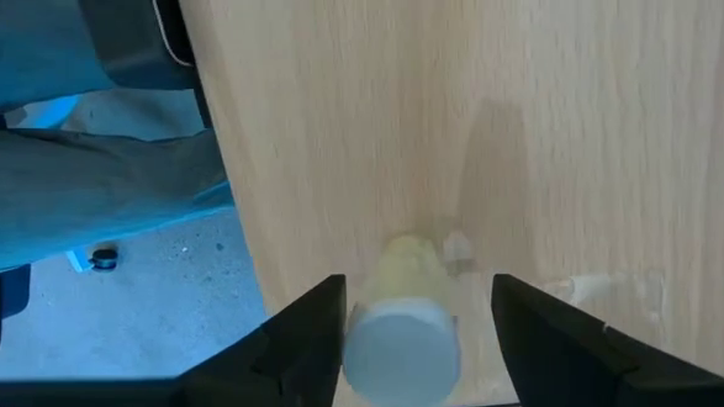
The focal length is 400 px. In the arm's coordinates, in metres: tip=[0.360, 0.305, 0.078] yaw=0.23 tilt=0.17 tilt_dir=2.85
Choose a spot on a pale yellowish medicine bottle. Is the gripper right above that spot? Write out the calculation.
Pale yellowish medicine bottle: at (401, 339)
Spot straight below the gripper: (429, 288)
Offset right in the image ~ -0.004 m
Offset up in the image ~ 0.001 m
Image right, in the arm's axes = (cos(yaw), sin(yaw)) = (cos(0.23), sin(0.23)) = (0.974, 0.228)
Image up, in the arm's axes = (-sin(yaw), cos(yaw)) = (-0.228, 0.974)
Move = offset right * image right + offset up * image up = -0.004 * (0.974, 0.228) + 0.001 * (-0.228, 0.974) = (-0.004, 0.000) m
Goal = tip + move = (0.360, 0.305) + (-0.004, 0.000) = (0.356, 0.305) m
Distance to move = sqrt((-0.004)**2 + 0.000**2) = 0.004 m
Lined up (within 0.02 m)? 0.004 < 0.02, so yes
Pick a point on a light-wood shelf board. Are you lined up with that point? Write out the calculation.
Light-wood shelf board: at (551, 148)
Spot straight below the gripper: (429, 288)
Offset right in the image ~ 0.037 m
Offset up in the image ~ 0.035 m
Image right, in the arm's axes = (cos(yaw), sin(yaw)) = (cos(0.23), sin(0.23)) = (0.974, 0.228)
Image up, in the arm's axes = (-sin(yaw), cos(yaw)) = (-0.228, 0.974)
Move = offset right * image right + offset up * image up = 0.037 * (0.974, 0.228) + 0.035 * (-0.228, 0.974) = (0.028, 0.043) m
Goal = tip + move = (0.360, 0.305) + (0.028, 0.043) = (0.388, 0.348) m
Distance to move = sqrt(0.028**2 + 0.043**2) = 0.051 m
Lined up (within 0.02 m)? 0.051 >= 0.02, so no
